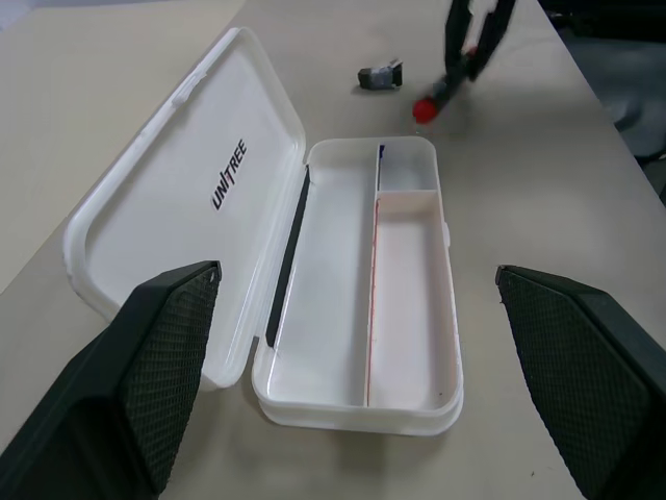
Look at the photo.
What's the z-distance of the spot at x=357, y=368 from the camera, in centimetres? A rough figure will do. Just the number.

20

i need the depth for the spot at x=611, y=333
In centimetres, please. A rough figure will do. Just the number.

6

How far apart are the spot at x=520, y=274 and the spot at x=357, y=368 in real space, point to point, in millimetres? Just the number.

120

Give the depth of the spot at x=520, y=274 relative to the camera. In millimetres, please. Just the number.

93

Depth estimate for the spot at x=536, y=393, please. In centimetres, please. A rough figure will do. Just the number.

8

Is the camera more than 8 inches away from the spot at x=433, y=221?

yes

